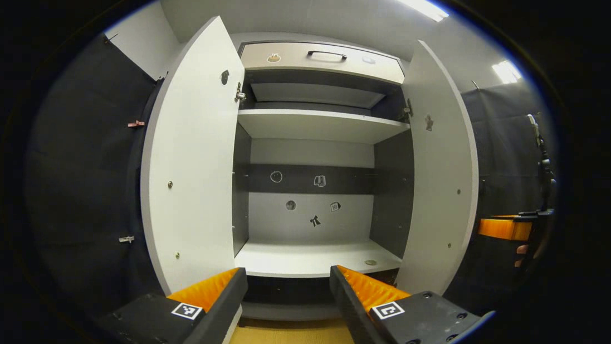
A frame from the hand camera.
Checking: how far is the drawer from my camera right now? Measure in millimeters. A rough figure will do. If something is missing from the image, reply 'missing'. Answer: roughly 435 millimeters
Find the cabinet. Give the pixel, then the depth in millimeters. If something is missing from the image, reply 'missing'. Answer: (x=317, y=166), 659 millimeters
